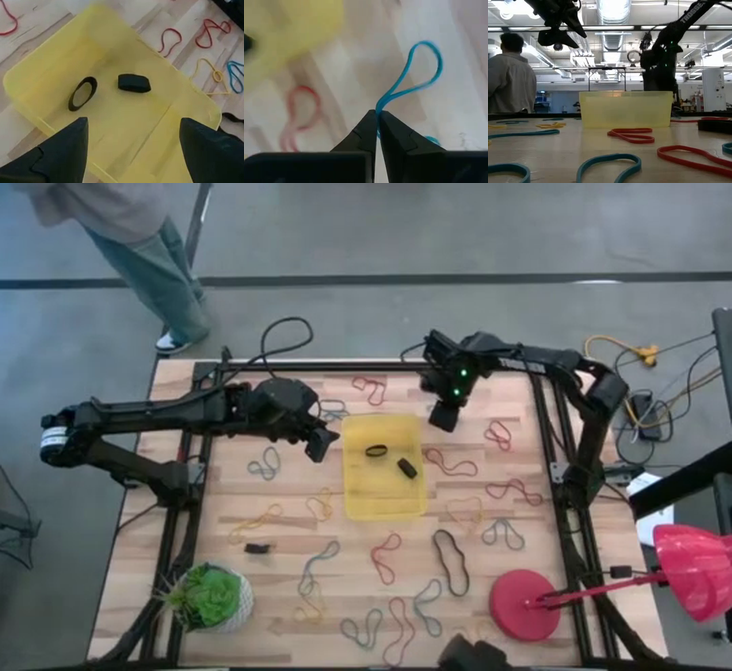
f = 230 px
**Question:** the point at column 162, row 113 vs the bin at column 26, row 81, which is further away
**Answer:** The point at column 162, row 113

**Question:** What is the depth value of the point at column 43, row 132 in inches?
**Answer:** Approximately 11.6 inches

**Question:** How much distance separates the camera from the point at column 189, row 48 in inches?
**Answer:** Approximately 18.5 inches

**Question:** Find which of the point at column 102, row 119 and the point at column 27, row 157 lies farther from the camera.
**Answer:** The point at column 102, row 119

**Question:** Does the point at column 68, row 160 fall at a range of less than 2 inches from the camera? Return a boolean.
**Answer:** False

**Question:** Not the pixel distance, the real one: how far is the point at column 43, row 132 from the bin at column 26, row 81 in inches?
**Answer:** Approximately 2.9 inches

